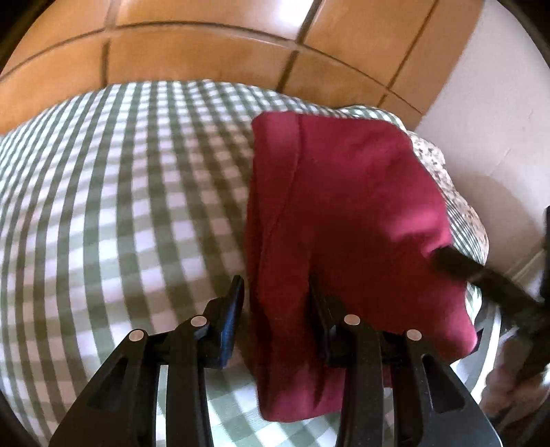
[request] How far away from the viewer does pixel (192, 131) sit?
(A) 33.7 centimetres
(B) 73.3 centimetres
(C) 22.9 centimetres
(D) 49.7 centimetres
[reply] C
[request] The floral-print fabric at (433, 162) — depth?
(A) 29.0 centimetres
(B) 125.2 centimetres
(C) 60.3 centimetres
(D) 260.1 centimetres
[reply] C
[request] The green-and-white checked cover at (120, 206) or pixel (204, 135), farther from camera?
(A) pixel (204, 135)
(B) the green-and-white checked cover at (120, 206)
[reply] A
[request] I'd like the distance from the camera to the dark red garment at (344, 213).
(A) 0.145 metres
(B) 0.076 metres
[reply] A
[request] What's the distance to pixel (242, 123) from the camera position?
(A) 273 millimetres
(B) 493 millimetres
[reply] A
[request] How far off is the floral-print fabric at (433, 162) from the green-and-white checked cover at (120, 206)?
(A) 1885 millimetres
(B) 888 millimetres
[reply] B
